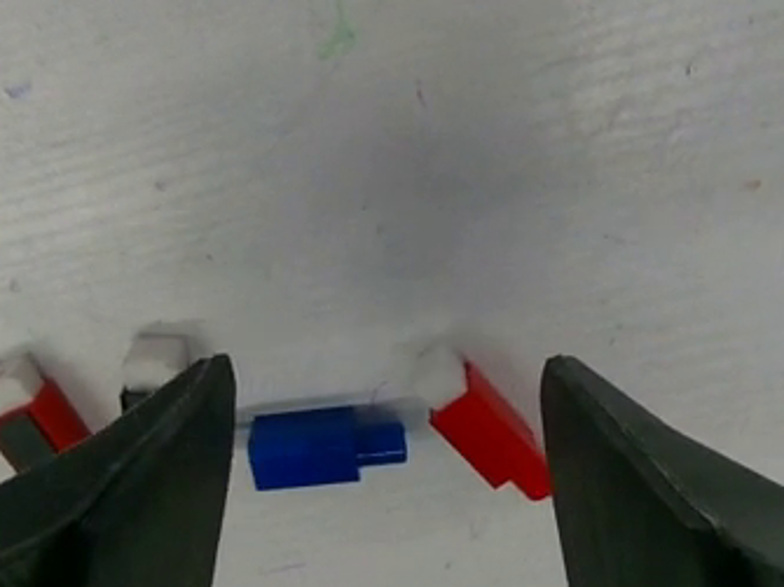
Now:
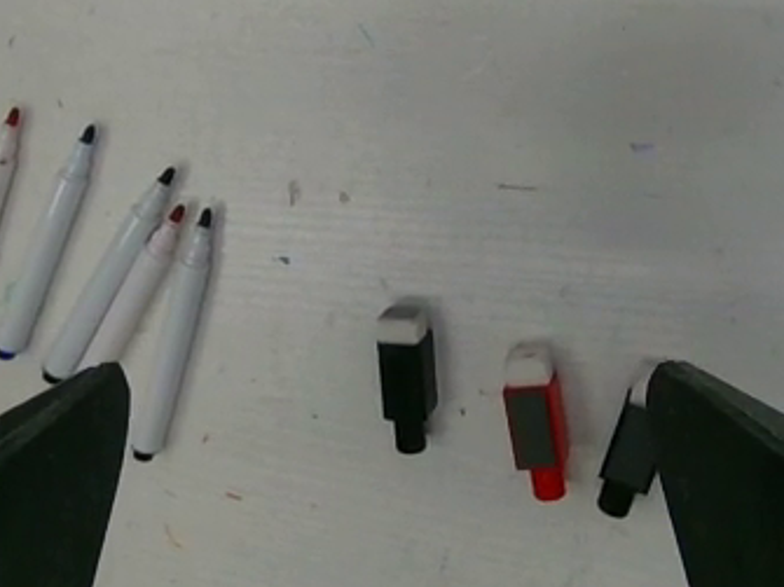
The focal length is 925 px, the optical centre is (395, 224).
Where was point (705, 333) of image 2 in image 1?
[187, 280]
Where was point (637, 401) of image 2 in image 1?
[143, 385]
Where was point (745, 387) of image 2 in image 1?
[254, 324]
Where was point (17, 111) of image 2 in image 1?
out of view
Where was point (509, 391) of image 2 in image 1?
out of view
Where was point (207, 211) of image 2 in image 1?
out of view
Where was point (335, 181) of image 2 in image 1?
out of view
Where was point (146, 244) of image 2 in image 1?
out of view
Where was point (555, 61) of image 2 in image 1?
out of view
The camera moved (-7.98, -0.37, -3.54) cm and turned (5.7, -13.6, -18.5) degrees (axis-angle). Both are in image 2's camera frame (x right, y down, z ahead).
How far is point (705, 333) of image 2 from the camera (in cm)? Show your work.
In image 1: (187, 280)
Lens distortion: small
With the camera's turn undone = (187, 280) rotated by (-5.7, 13.6, 18.5) degrees = (384, 336)
Shift in x = 384 - 705 = -321 px
Pixels from centre = 384 - 395 = -11 px
Depth = (focal length · move right - pixels from centre · move ahead) / shift = (925 · (-7.98) - (-11) · (-3.54)) / (-321) = (-7381.5 - 38.94) / (-321) = -7420.44 / (-321) = 23.1 cm
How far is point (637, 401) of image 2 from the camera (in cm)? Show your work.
In image 1: (143, 385)
Lens distortion: small
With the camera's turn undone = (143, 385) rotated by (-5.7, 13.6, 18.5) degrees = (311, 419)
Shift in x = 311 - 637 = -326 px
Pixels from centre = 311 - 395 = -84 px
Depth = (focal length · move right - pixels from centre · move ahead) / shift = (925 · (-7.98) - (-84) · (-3.54)) / (-326) = (-7381.5 - 297.36) / (-326) = -7678.86 / (-326) = 23.6 cm
